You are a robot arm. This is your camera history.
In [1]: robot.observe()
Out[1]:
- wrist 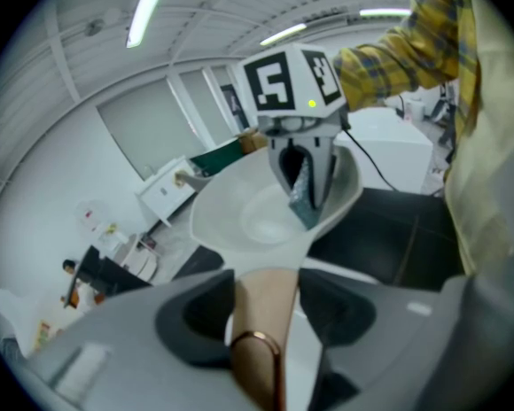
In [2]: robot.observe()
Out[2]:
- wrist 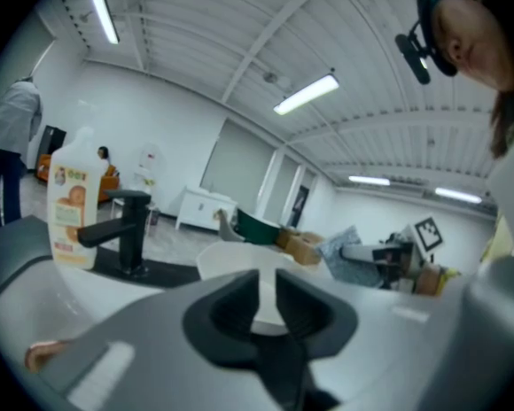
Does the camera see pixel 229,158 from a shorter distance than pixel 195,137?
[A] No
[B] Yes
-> A
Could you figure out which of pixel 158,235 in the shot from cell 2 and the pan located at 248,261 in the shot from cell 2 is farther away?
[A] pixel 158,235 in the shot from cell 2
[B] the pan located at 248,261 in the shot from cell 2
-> A
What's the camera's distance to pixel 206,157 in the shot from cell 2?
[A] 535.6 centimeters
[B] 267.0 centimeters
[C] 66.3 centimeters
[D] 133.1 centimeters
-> B
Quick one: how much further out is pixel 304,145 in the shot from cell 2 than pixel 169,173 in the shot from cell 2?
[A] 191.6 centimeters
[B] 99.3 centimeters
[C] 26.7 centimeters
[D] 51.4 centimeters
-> B
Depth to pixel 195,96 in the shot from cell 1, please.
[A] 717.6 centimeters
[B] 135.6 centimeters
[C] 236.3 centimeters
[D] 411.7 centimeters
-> C
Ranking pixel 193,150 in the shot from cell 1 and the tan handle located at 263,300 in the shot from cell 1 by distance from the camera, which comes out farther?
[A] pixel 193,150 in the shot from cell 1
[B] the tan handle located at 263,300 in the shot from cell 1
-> A
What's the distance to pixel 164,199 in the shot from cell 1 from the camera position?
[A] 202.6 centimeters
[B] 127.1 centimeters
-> A
